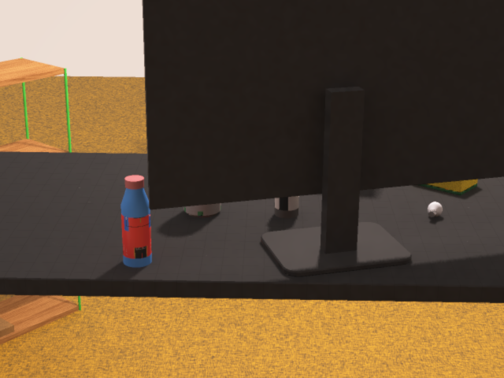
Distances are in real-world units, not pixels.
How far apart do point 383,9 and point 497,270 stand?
1.480 ft

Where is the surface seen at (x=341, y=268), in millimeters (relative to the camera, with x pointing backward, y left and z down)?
(-1493, -141, 125)

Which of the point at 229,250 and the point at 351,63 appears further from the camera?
the point at 229,250

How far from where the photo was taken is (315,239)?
5.241 feet

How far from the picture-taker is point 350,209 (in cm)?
152.4

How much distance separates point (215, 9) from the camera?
54.41 inches

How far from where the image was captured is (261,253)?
156.5 cm

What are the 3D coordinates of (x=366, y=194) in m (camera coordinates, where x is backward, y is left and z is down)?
(-1.834, -0.222, 0.010)

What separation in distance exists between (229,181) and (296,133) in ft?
0.424

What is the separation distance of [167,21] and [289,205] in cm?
47.1

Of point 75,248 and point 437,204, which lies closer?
point 75,248

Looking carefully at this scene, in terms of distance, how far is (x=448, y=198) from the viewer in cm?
181.7

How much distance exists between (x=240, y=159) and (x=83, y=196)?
1.509 ft

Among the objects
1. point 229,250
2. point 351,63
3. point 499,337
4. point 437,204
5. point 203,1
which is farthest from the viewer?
point 499,337

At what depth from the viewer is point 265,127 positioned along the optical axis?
146.6 centimetres

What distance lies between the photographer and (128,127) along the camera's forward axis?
5082 millimetres

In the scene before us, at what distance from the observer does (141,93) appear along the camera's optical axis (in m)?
5.775
